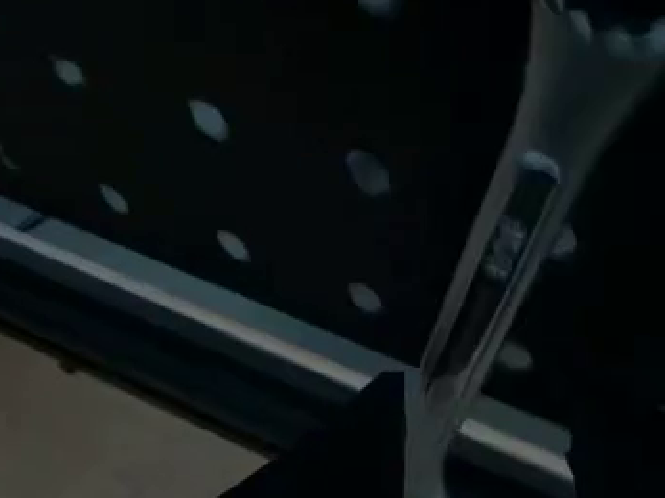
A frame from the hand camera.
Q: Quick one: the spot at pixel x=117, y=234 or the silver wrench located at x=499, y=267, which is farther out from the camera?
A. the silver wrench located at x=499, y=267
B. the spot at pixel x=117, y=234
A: B
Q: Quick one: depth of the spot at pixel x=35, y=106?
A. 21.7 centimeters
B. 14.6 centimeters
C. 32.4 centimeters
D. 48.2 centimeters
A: B
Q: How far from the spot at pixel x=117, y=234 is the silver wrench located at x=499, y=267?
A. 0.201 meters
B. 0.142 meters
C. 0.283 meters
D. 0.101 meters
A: D
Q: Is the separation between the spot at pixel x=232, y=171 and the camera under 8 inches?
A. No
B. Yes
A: B
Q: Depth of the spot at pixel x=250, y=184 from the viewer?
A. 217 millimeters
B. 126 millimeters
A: B
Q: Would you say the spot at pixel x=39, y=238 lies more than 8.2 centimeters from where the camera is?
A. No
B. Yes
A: B
